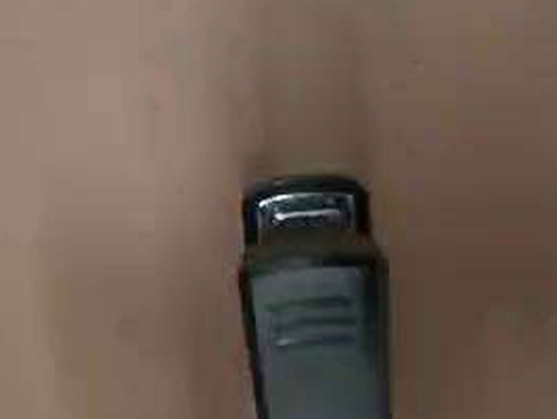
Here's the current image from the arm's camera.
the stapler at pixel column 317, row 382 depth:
7.4 in
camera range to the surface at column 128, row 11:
9.6 in
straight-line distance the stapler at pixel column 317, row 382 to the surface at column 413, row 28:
4.5 in
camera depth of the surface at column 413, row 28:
9.7 in
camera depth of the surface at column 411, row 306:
10.2 in
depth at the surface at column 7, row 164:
9.9 in
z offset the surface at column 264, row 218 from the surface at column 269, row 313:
2.3 in
